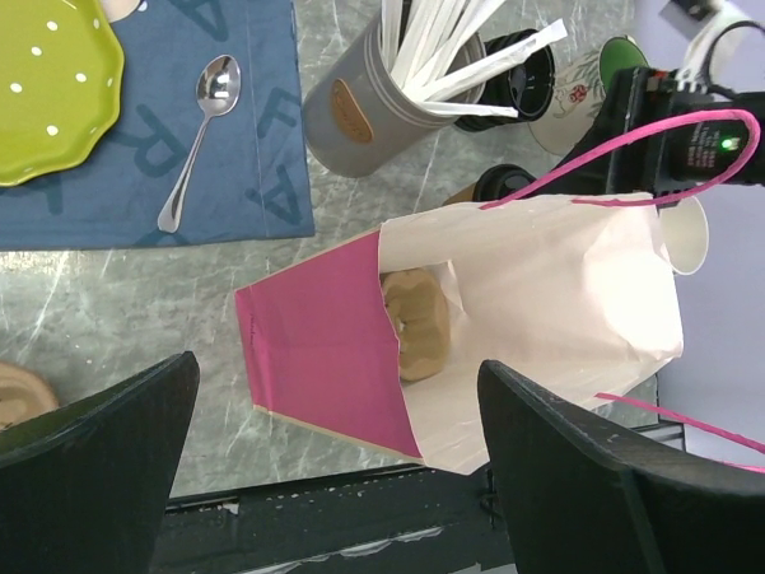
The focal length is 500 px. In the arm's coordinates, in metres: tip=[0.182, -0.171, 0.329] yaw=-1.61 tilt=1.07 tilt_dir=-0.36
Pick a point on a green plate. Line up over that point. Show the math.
Green plate: pixel (36, 64)
Where the gripper would land: (164, 359)
Gap right in the image ≈ -0.108 m
Gap up in the image ≈ 0.230 m
Image right, in the arm's axes = (cos(yaw), sin(yaw)) = (cos(-1.61), sin(-1.61)) = (-0.039, -0.999)
Image up, in the arm's axes = (-sin(yaw), cos(yaw)) = (0.999, -0.039)
Move = gap right × image right + gap up × image up = -0.108 × (-0.039, -0.999) + 0.230 × (0.999, -0.039) = (0.234, 0.099) m
Goal = tip + move = (0.182, -0.171) + (0.234, 0.099) = (0.416, -0.072) m
Distance to move = √(0.234² + 0.099²) = 0.254 m
Lined up already (within 0.02 m)? 0.254 ≥ 0.02, so no
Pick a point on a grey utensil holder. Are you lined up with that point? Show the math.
Grey utensil holder: pixel (362, 121)
Where the gripper would land: (164, 359)
Gap right in the image ≈ 0.131 m
Gap up in the image ≈ 0.201 m
Image right, in the arm's axes = (cos(yaw), sin(yaw)) = (cos(-1.61), sin(-1.61)) = (-0.039, -0.999)
Image up, in the arm's axes = (-sin(yaw), cos(yaw)) = (0.999, -0.039)
Move = gap right × image right + gap up × image up = 0.131 × (-0.039, -0.999) + 0.201 × (0.999, -0.039) = (0.196, -0.139) m
Goal = tip + move = (0.182, -0.171) + (0.196, -0.139) = (0.378, -0.310) m
Distance to move = √(0.196² + (-0.139)²) = 0.240 m
Lined up (within 0.02 m)? 0.240 ≥ 0.02, so no
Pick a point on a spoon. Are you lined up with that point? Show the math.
Spoon: pixel (220, 82)
Where the gripper would land: (164, 359)
Gap right in the image ≈ 0.033 m
Gap up in the image ≈ 0.252 m
Image right, in the arm's axes = (cos(yaw), sin(yaw)) = (cos(-1.61), sin(-1.61)) = (-0.039, -0.999)
Image up, in the arm's axes = (-sin(yaw), cos(yaw)) = (0.999, -0.039)
Move = gap right × image right + gap up × image up = 0.033 × (-0.039, -0.999) + 0.252 × (0.999, -0.039) = (0.250, -0.043) m
Goal = tip + move = (0.182, -0.171) + (0.250, -0.043) = (0.432, -0.214) m
Distance to move = √(0.250² + (-0.043)²) = 0.254 m
Lined up (within 0.02 m)? 0.254 ≥ 0.02, so no
